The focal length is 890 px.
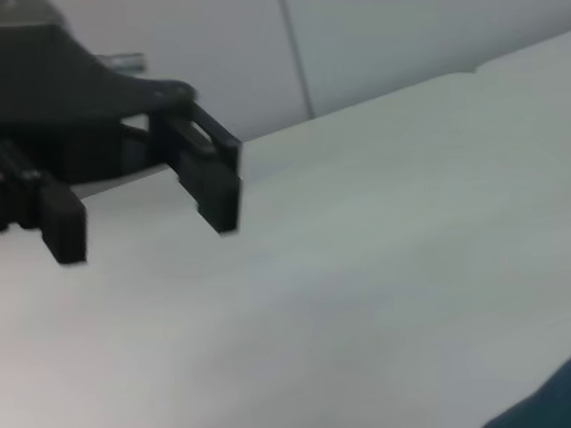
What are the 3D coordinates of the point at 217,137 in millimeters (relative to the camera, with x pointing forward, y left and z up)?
(376, 28, 32)

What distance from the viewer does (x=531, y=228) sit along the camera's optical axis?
0.608m

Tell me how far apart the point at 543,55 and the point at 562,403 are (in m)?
0.538

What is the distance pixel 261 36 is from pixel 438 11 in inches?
7.52

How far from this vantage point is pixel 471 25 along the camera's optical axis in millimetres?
936

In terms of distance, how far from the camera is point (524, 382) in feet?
1.552

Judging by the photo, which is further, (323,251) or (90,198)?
(90,198)

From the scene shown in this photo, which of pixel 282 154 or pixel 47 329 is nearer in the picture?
pixel 47 329

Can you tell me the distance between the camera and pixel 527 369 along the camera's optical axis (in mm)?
480

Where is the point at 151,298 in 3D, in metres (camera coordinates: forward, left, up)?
(0.657, 0.096, -0.061)

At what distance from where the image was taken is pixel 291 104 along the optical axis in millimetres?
919

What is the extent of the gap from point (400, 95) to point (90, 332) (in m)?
0.419

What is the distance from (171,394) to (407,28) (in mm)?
515

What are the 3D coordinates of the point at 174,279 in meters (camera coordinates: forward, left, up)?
(0.674, 0.081, -0.048)

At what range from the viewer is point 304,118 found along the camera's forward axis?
0.929 meters

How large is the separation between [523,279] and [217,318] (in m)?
0.203

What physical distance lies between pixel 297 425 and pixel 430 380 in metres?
0.077

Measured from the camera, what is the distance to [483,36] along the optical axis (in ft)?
3.101

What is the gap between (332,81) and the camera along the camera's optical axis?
921 mm

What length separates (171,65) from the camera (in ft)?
2.843

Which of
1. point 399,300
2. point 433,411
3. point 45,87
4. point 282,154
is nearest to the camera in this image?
point 45,87

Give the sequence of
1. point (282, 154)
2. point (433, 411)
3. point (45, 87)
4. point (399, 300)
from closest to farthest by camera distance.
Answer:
1. point (45, 87)
2. point (433, 411)
3. point (399, 300)
4. point (282, 154)
